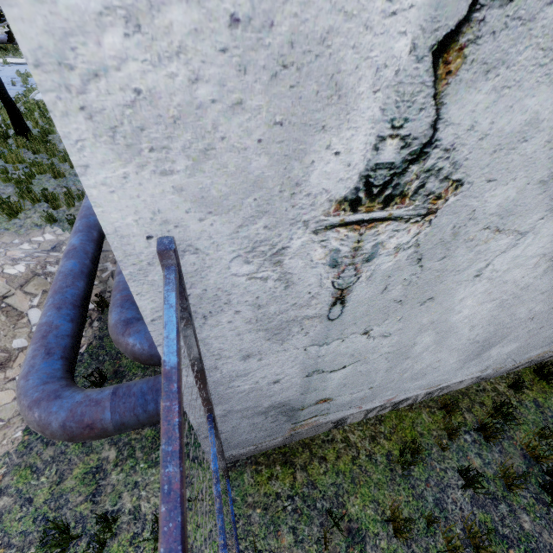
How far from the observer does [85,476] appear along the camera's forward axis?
3.76 metres

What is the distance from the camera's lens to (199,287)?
1.43m

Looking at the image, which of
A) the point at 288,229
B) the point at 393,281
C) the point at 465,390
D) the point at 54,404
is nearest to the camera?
the point at 288,229

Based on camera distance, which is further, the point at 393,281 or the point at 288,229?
the point at 393,281

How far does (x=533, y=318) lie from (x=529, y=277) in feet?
4.27

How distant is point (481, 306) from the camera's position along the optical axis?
2666 mm

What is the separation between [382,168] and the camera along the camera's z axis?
1250mm

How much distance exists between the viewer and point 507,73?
1108 millimetres

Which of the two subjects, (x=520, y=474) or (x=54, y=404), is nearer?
(x=54, y=404)

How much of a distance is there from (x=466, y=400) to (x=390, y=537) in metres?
2.55

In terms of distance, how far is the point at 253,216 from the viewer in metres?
1.23

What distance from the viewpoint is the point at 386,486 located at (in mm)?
3875

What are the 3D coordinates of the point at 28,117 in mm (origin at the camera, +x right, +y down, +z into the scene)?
(-11660, -7468, 13023)

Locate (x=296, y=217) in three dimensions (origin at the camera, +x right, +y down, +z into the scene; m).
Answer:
(0.10, -0.28, 1.30)

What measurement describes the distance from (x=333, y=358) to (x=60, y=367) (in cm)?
353

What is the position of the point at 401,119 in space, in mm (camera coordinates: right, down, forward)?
(504, -633, 1116)

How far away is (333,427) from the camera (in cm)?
429

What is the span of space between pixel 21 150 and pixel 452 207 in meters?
15.3

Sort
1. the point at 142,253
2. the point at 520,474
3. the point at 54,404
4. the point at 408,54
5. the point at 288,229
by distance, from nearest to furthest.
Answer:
the point at 408,54 → the point at 142,253 → the point at 288,229 → the point at 54,404 → the point at 520,474

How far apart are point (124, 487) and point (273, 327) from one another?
366 cm

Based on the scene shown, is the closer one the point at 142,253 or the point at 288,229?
the point at 142,253

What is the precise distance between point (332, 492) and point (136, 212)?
4.40 m

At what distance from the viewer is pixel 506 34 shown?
100 cm
